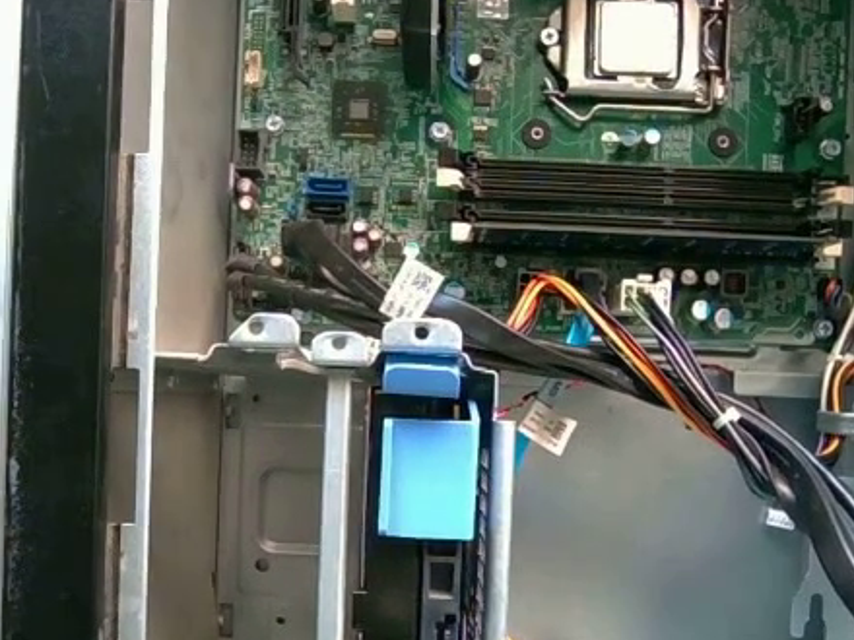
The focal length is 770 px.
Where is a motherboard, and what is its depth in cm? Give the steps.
Position in the image: (612, 111)
Opposite edges: (237, 142), (847, 142)
Apparent size = 847 - 237 = 610 px
Actual size ~ 24.3 cm
Distance from the camera = focal length * actual size / apparent size = 770 * 24.3 / 610 = 30.7 cm
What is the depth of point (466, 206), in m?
0.294
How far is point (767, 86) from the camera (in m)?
0.305
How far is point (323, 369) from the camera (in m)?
0.171
